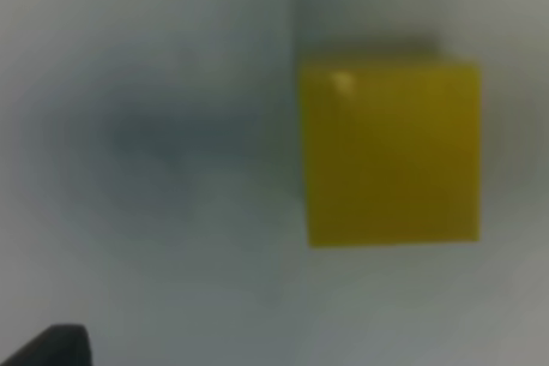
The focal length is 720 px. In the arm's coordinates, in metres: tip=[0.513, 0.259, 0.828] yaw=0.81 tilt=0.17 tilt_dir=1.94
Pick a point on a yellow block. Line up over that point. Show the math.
Yellow block: pixel (392, 123)
Where the gripper would land: (323, 240)
Error right in the picture ≈ 0.016 m
Error up in the picture ≈ 0.028 m
Picture right, in the arm's axes = (cos(yaw), sin(yaw)) = (cos(0.81), sin(0.81)) = (0.689, 0.724)
Picture up, in the arm's axes = (-sin(yaw), cos(yaw)) = (-0.724, 0.689)
Move = error right × picture right + error up × picture up = 0.016 × (0.689, 0.724) + 0.028 × (-0.724, 0.689) = (-0.009, 0.031) m
Goal = tip + move = (0.513, 0.259) + (-0.009, 0.031) = (0.504, 0.290) m
Length of the move = √((-0.009)² + 0.031²) = 0.032 m
Lined up to begin with (within 0.02 m)? 0.032 ≥ 0.02, so no
